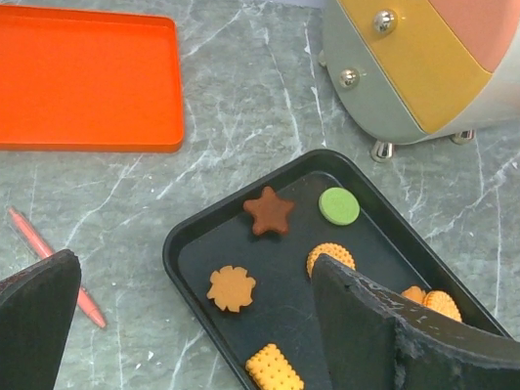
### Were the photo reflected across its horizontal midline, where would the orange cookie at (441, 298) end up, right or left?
right

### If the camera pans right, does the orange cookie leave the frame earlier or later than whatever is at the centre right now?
later

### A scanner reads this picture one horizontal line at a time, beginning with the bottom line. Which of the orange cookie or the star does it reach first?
the orange cookie

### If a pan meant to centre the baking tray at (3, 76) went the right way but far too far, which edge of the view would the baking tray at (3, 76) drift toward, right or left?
right

